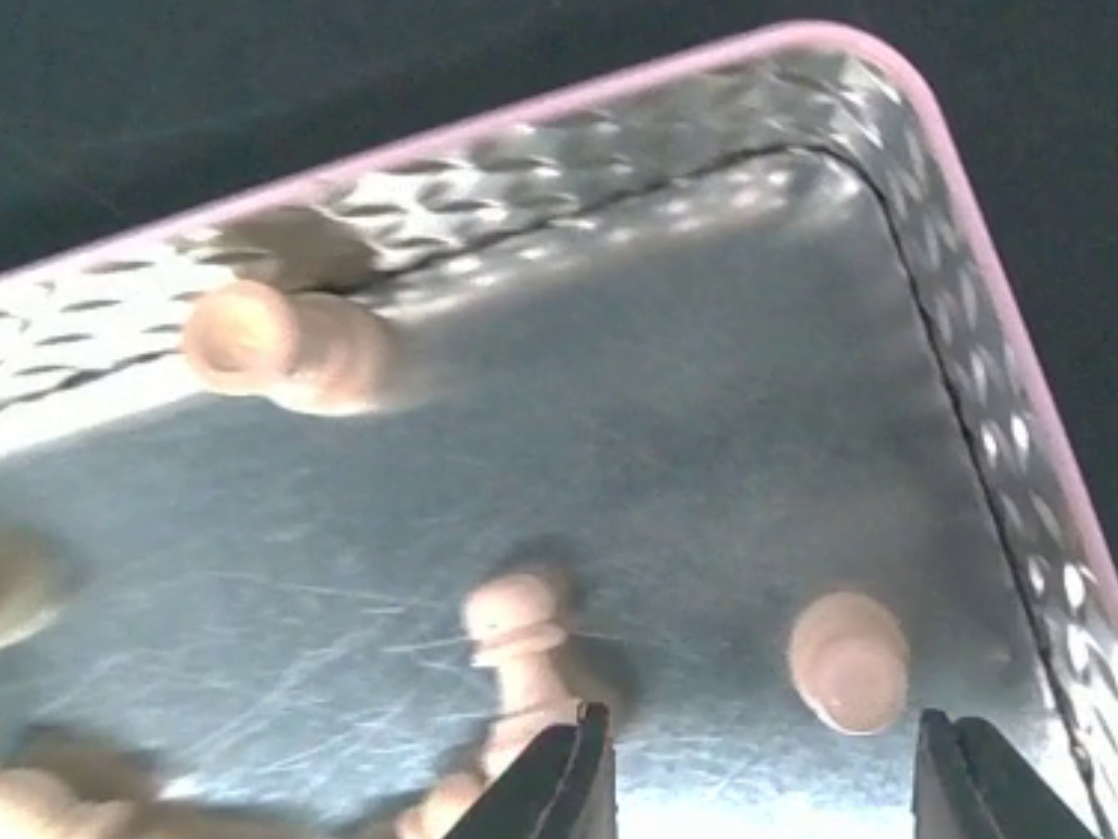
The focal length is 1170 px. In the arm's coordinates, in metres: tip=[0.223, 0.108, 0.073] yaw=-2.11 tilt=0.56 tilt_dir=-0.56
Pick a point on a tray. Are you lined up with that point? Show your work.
Tray: pixel (697, 301)
Spot straight below the gripper: (757, 673)
Gap right in the picture ≈ -0.008 m
Gap up in the picture ≈ 0.051 m
Picture right, in the arm's axes = (cos(yaw), sin(yaw)) = (cos(-2.11), sin(-2.11)) = (-0.513, -0.858)
Picture up, in the arm's axes = (-sin(yaw), cos(yaw)) = (0.858, -0.513)
Move = gap right × picture right + gap up × picture up = -0.008 × (-0.513, -0.858) + 0.051 × (0.858, -0.513) = (0.048, -0.019) m
New position = tip + move = (0.223, 0.108) + (0.048, -0.019) = (0.271, 0.089) m
Length of the move = √(0.048² + (-0.019)²) = 0.052 m
Lined up (within 0.02 m)? 0.052 ≥ 0.02, so no
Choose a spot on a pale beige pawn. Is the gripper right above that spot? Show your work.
Pale beige pawn: pixel (22, 825)
Spot straight below the gripper: (757, 673)
Gap right in the picture ≈ -0.093 m
Gap up in the picture ≈ -0.017 m
Picture right, in the arm's axes = (cos(yaw), sin(yaw)) = (cos(-2.11), sin(-2.11)) = (-0.513, -0.858)
Picture up, in the arm's axes = (-sin(yaw), cos(yaw)) = (0.858, -0.513)
Move = gap right × picture right + gap up × picture up = -0.093 × (-0.513, -0.858) + (-0.017) × (0.858, -0.513) = (0.033, 0.089) m
New position = tip + move = (0.223, 0.108) + (0.033, 0.089) = (0.256, 0.197) m
Length of the move = √(0.033² + 0.089²) = 0.095 m
Lined up (within 0.02 m)? 0.095 ≥ 0.02, so no
